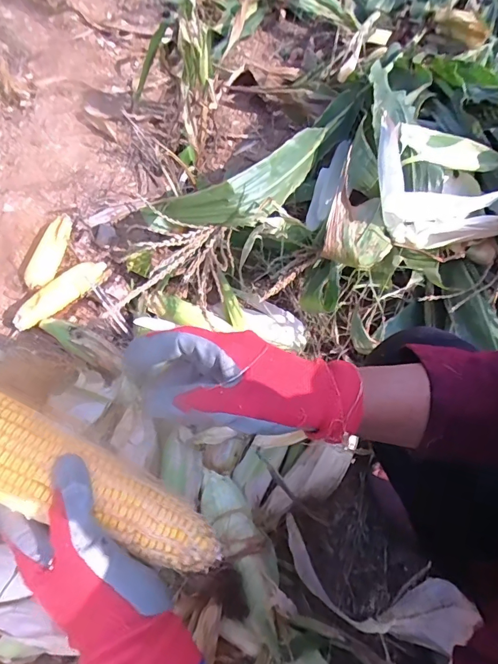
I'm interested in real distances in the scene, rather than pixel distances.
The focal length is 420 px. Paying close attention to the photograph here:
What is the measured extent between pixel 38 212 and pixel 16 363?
0.443 m

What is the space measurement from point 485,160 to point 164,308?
27.89 inches

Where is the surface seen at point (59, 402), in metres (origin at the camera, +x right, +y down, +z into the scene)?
(-0.309, 0.116, 0.690)

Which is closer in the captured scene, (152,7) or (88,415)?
(88,415)

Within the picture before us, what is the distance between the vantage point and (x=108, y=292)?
921mm

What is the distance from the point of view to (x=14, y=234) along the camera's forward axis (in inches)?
38.85

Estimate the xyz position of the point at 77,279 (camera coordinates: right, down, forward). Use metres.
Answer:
(-0.362, -0.112, 0.898)

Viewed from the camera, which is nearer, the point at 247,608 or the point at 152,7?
the point at 247,608

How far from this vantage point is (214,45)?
1.605 meters

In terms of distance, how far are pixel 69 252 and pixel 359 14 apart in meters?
1.449

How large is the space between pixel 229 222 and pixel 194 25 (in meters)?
0.587

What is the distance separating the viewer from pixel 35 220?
1.034 m

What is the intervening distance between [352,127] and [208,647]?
3.631ft

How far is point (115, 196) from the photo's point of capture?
1.101 meters

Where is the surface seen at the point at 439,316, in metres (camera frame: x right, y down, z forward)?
(0.341, -0.027, 0.756)

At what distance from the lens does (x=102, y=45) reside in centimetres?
162.1

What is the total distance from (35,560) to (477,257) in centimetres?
79.0

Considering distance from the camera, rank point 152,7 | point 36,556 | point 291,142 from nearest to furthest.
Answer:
1. point 36,556
2. point 291,142
3. point 152,7

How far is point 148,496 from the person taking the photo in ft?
0.964

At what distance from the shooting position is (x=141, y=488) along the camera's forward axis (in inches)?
11.61

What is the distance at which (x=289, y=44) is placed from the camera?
68.75 inches

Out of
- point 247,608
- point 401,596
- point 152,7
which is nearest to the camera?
point 247,608

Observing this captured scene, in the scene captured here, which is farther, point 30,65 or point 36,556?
point 30,65
